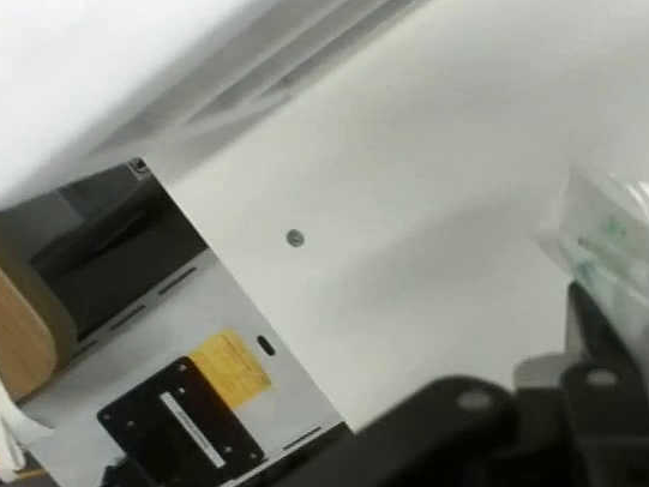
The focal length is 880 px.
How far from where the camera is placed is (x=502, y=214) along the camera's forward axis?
14.44 inches

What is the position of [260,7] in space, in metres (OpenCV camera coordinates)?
(-0.013, -0.052, 0.204)

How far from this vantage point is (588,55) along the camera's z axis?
33.7 cm

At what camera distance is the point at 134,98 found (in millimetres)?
221

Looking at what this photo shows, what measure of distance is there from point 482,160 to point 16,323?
1.056 feet

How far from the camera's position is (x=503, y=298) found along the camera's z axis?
0.378 m

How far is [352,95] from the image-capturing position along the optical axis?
375 millimetres

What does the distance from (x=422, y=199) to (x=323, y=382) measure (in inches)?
4.07

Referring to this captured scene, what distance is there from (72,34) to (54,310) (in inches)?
15.17

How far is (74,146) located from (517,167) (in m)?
0.190

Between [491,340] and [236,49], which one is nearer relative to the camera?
[236,49]

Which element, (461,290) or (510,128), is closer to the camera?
(510,128)

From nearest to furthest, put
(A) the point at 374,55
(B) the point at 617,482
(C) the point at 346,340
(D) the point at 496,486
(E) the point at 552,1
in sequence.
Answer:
(B) the point at 617,482 < (D) the point at 496,486 < (E) the point at 552,1 < (A) the point at 374,55 < (C) the point at 346,340

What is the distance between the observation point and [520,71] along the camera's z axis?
34.8 centimetres

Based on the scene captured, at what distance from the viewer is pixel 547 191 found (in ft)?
1.173

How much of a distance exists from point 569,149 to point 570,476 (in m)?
0.274

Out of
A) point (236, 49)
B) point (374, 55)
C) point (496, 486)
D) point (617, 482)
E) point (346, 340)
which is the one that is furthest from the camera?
point (346, 340)

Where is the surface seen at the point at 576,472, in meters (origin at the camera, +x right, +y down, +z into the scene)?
(0.028, 0.026, 0.095)

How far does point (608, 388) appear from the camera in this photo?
0.405 ft

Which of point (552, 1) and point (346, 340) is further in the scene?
point (346, 340)

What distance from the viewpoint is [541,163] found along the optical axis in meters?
0.355

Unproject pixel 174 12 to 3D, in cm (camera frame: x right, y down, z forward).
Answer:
(-3.2, -5.1, 20.8)

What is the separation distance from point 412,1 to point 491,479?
0.264 meters
